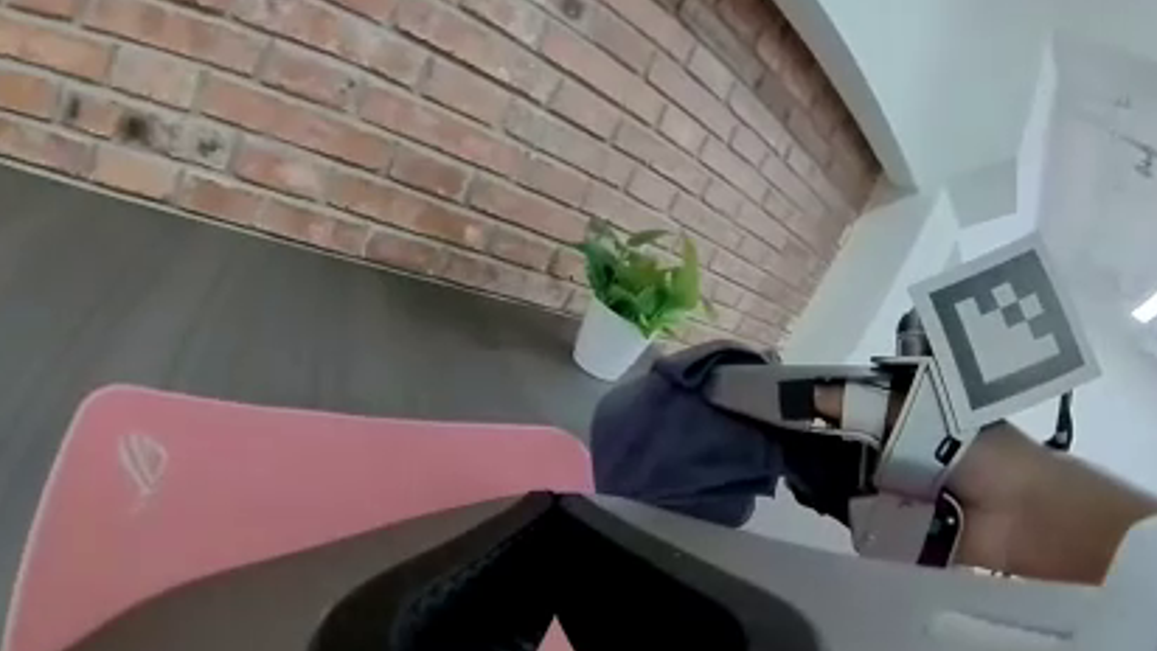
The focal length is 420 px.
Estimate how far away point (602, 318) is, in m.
0.56
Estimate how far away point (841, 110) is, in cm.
86.4
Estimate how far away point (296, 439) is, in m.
0.26
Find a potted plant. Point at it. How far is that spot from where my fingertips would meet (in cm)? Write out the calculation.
Where the fingertips would meet: pixel (577, 485), depth ≈ 11.0 cm
Potted plant: pixel (647, 284), depth ≈ 57.1 cm
Forward = object depth - fingertip depth = 57.1 - 11.0 = 46.1 cm
Right of the fingertips ≈ 12.7 cm
Down from the fingertips ≈ -6.2 cm
Distance = √(forward² + right² + down²) = √(46.1² + 12.7² + (-6.2)²) = 48.2 cm
